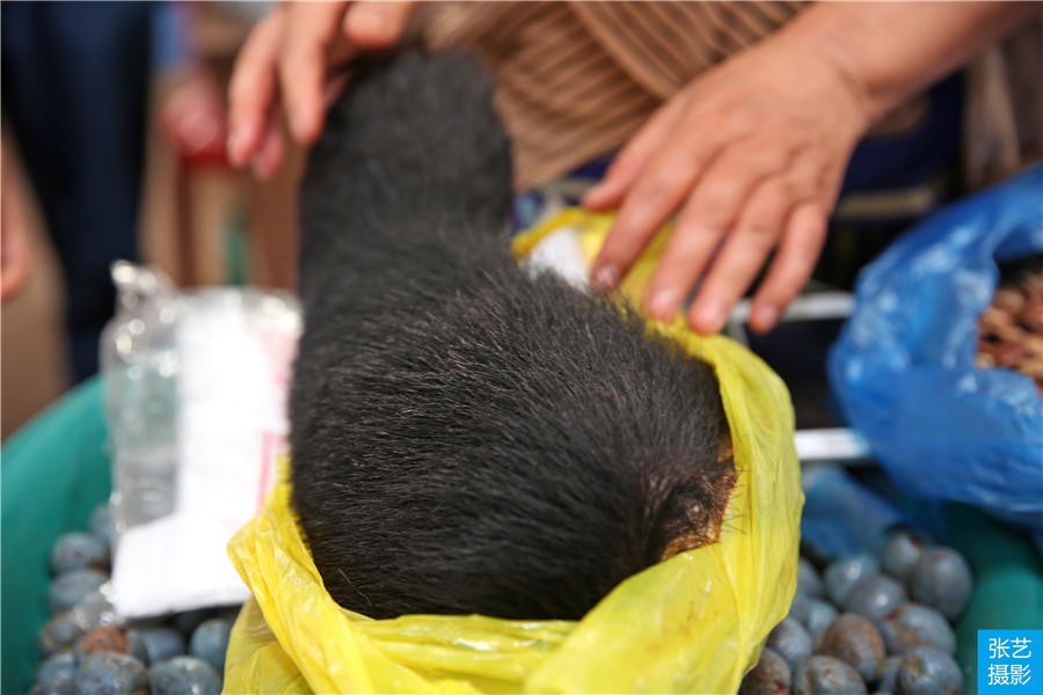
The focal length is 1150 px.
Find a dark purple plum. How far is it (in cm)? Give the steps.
Pixel: (917, 629)
Opposite edges: (877, 624), (955, 634)
Apparent size = √((955 - 877)² + (634 - 624)²) = 79 px
Real size ≈ 3.6 cm
Distance from the camera = focal length · real size / apparent size = 1150 · 3.6 / 79 = 52.4 cm
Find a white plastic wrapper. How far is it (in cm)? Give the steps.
Pixel: (189, 433)
Opposite edges: (168, 611), (206, 291)
Apparent size = √((206 - 168)² + (611 - 291)²) = 322 px
Real size ≈ 18.3 cm
Distance from the camera = focal length · real size / apparent size = 1150 · 18.3 / 322 = 65.4 cm
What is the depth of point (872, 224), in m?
0.768
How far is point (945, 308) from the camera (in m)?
0.622
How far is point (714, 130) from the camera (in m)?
0.599
